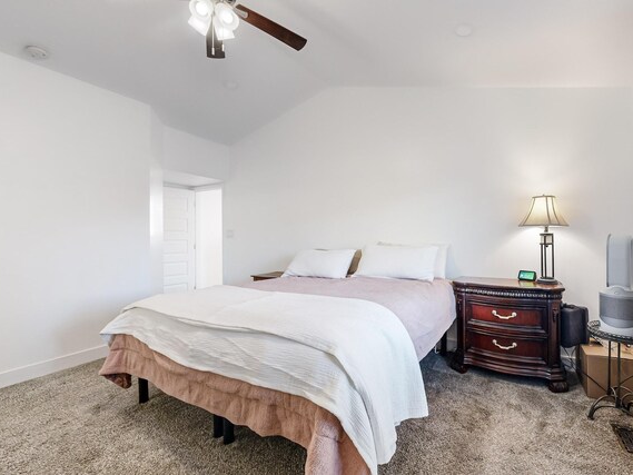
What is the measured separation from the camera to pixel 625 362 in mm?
1970

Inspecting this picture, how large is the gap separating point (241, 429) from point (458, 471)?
44.6 inches

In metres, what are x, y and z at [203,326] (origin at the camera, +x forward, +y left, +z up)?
(1.53, 0.54, -0.43)

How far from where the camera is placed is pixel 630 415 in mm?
1743

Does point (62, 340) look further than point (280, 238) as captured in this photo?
No

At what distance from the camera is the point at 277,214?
13.5ft

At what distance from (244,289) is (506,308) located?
6.35ft

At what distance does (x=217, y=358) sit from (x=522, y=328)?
7.00 feet

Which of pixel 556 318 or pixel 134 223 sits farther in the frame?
pixel 134 223

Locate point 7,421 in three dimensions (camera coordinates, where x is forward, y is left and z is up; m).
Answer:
(1.96, 1.84, -1.10)

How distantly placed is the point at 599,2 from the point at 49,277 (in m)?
4.23

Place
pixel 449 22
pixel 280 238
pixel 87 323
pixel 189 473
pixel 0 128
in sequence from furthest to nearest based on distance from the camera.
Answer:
pixel 280 238 → pixel 87 323 → pixel 0 128 → pixel 449 22 → pixel 189 473

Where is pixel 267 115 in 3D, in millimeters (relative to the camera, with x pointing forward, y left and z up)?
(3990, 611, 1549)

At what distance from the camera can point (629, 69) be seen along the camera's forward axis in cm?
217

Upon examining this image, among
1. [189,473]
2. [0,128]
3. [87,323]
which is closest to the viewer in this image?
[189,473]

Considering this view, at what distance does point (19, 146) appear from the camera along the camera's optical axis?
100.0 inches

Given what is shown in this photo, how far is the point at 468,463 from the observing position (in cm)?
146

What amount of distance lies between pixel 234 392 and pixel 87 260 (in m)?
2.34

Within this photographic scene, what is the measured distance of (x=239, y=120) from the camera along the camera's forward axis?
3.98 meters

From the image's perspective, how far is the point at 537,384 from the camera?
2.23 meters

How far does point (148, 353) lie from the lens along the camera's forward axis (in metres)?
1.80

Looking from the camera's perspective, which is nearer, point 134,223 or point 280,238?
point 134,223

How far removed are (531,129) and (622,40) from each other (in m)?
0.87
